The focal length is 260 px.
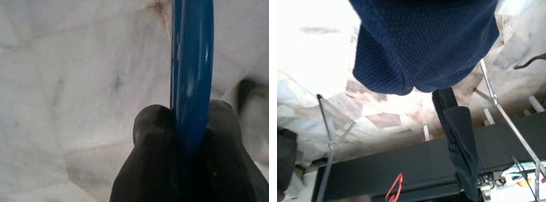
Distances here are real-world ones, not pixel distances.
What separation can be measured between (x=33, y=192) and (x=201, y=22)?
0.838 m

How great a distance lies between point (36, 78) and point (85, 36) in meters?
0.181

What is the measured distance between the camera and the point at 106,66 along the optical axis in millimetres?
663

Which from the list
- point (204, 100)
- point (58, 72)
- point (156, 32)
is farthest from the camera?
point (58, 72)

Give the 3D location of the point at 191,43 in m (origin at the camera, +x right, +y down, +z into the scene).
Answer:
(0.014, -0.014, 0.062)

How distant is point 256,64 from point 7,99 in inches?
26.82

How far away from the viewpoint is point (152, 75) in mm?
632

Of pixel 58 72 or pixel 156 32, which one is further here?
pixel 58 72

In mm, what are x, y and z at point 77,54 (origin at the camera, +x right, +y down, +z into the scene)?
(-144, -118, 682)

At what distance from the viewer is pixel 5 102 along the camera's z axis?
78.5cm

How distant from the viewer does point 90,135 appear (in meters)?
0.701

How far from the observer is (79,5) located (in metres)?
0.663

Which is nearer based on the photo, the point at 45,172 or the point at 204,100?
the point at 204,100

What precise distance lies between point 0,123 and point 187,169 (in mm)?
841

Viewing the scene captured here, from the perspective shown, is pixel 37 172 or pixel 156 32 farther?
pixel 37 172

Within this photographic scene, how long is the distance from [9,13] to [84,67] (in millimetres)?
261

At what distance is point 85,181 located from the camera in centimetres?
72.5

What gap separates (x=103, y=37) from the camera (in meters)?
0.656

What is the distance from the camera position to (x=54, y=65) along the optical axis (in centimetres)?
70.4

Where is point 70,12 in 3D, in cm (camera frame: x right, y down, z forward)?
(-16.0, -22.3, 67.4)

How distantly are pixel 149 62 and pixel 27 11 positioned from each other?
0.357m

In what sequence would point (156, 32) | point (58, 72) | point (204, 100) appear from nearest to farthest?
1. point (204, 100)
2. point (156, 32)
3. point (58, 72)

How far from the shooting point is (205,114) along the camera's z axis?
0.067m
